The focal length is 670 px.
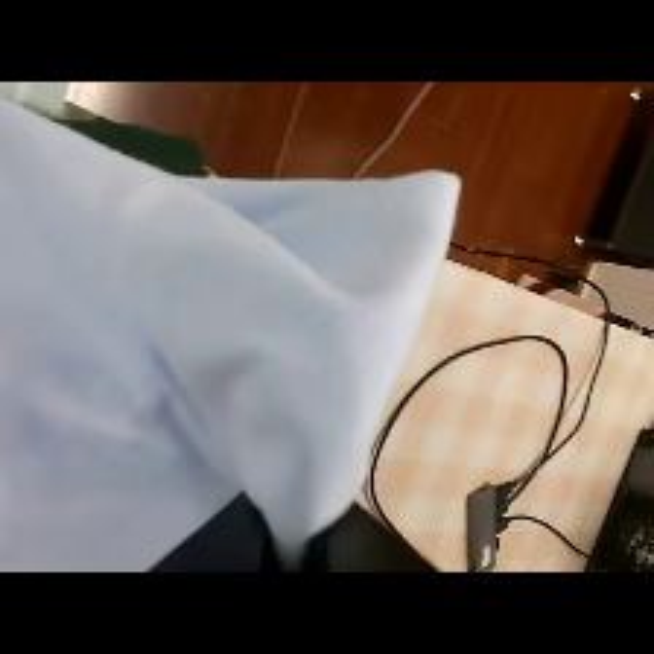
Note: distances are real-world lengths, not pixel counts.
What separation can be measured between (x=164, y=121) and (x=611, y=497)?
97.0 cm

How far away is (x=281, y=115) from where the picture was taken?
1378 millimetres

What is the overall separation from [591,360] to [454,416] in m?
0.23

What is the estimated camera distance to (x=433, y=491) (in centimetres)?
63.9

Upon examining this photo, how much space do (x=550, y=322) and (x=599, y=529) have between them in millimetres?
328

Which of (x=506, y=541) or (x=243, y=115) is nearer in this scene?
(x=506, y=541)

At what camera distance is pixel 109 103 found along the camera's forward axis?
118.3cm

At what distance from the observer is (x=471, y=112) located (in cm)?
165.5

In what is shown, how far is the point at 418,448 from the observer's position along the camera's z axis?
0.61 meters

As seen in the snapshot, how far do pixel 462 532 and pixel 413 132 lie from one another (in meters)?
1.14

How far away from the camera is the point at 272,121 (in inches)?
53.90

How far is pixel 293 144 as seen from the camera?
1.41 m

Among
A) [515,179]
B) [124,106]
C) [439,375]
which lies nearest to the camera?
[439,375]

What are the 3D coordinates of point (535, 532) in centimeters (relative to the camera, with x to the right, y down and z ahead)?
(28.7, 19.3, 76.3)

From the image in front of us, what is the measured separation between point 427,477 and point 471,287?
0.18m

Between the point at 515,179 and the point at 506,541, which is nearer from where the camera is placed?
the point at 506,541

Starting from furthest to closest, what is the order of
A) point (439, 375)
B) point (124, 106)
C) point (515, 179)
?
point (515, 179) > point (124, 106) > point (439, 375)

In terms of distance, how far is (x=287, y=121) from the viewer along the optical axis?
138.8 centimetres

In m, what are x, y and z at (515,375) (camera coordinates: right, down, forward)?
(0.232, 0.012, 0.671)

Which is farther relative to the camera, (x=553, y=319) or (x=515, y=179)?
(x=515, y=179)

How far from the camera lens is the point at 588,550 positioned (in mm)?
850

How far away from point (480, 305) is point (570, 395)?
0.651ft

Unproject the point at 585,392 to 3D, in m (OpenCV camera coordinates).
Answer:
(0.337, 0.033, 0.750)
